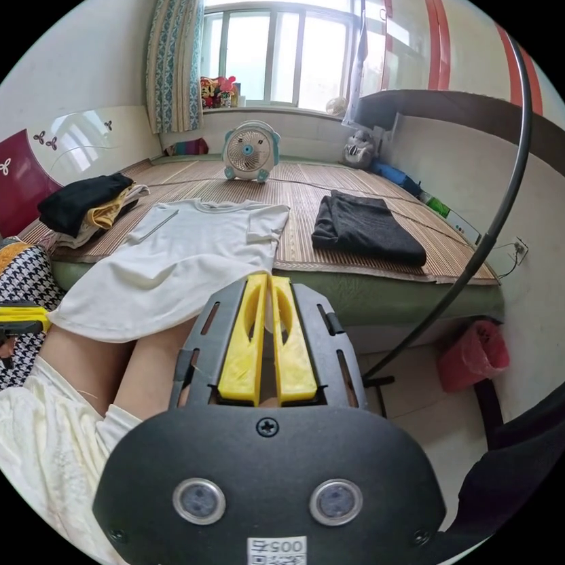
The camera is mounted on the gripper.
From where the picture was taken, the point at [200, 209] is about 60.9 centimeters away.
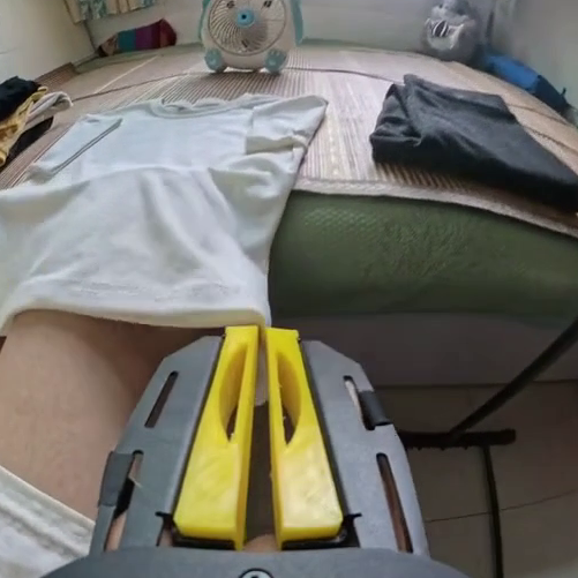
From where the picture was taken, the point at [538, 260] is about 36.2 centimeters away.
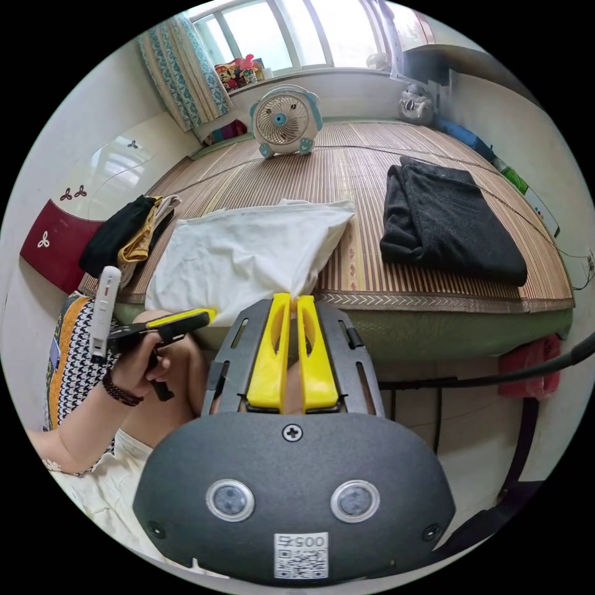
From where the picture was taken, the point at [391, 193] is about 31.9 centimeters away.
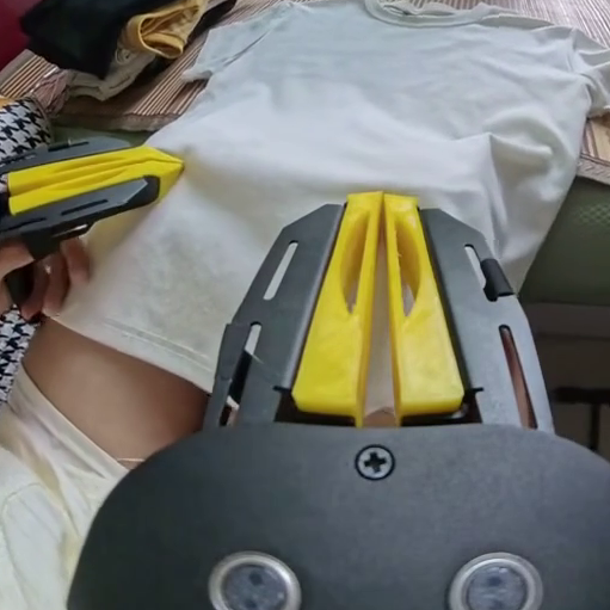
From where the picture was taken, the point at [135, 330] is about 22.1 centimeters away.
